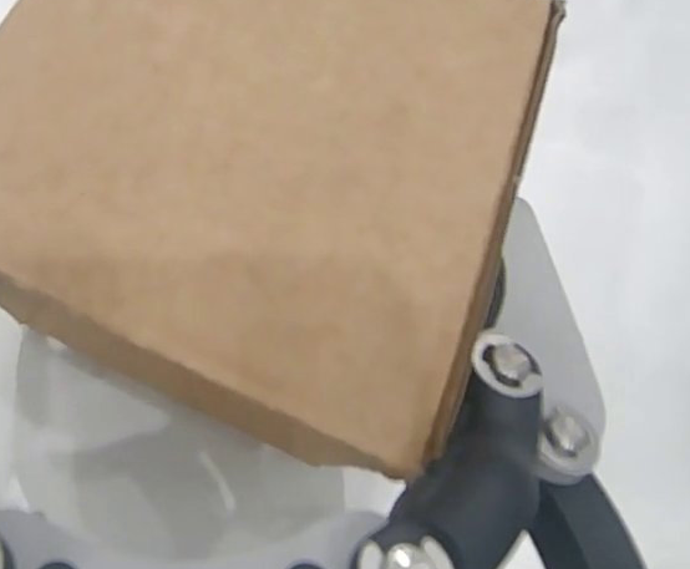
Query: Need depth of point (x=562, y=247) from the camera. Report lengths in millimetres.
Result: 183 mm.
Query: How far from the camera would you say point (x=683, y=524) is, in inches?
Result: 6.7 in.
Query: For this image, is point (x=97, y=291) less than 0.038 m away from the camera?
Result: No.
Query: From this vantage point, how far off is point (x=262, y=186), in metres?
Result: 0.092 m.
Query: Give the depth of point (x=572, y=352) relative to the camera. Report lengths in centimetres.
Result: 10.2 cm.
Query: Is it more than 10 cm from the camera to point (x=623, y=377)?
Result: Yes.
